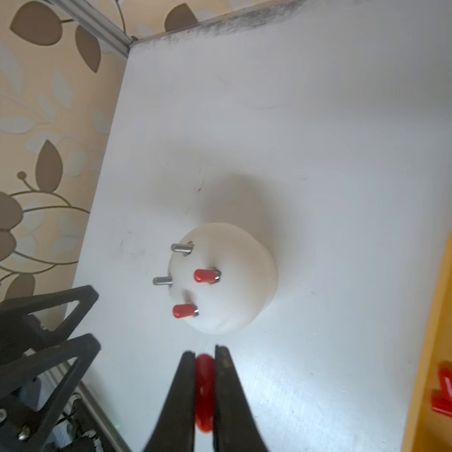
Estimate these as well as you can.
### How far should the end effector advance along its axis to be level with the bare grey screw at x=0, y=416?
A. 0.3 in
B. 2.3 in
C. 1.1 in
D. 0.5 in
C

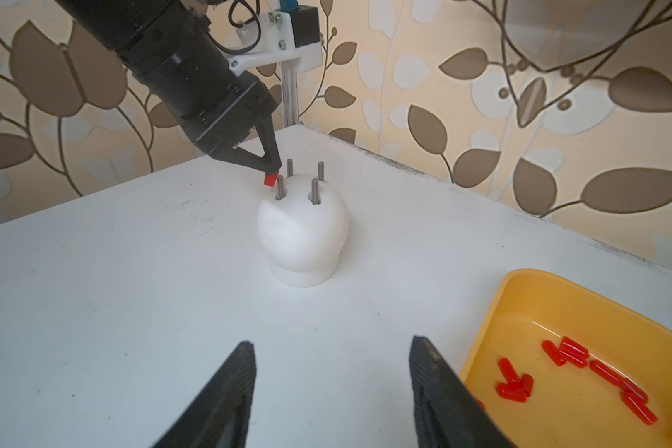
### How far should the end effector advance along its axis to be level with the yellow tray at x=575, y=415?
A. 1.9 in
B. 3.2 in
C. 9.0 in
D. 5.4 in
B

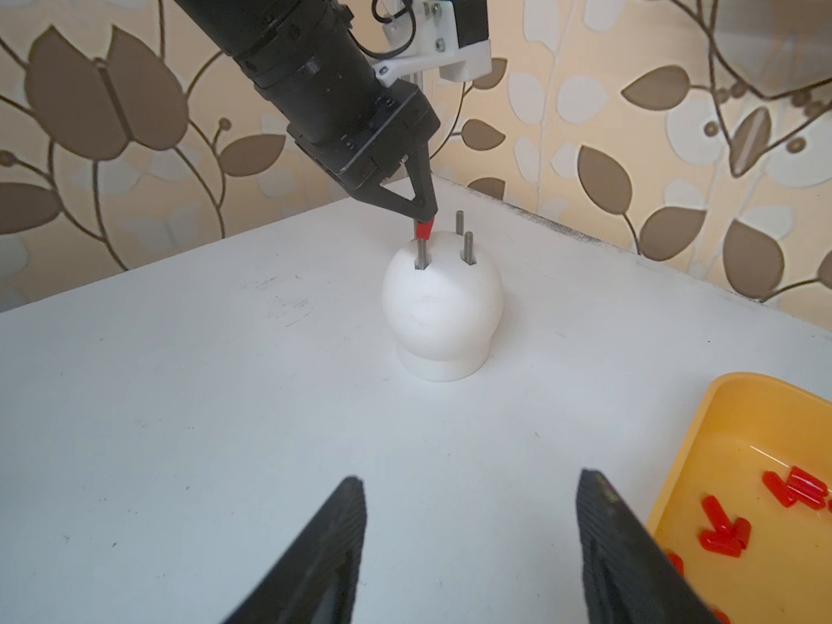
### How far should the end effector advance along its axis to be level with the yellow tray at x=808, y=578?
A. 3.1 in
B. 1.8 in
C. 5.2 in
A

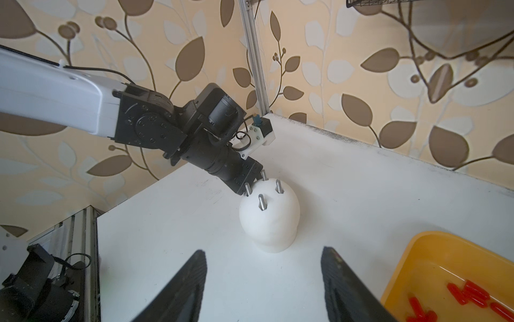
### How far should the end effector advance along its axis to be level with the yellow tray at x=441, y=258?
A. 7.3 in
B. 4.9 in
B

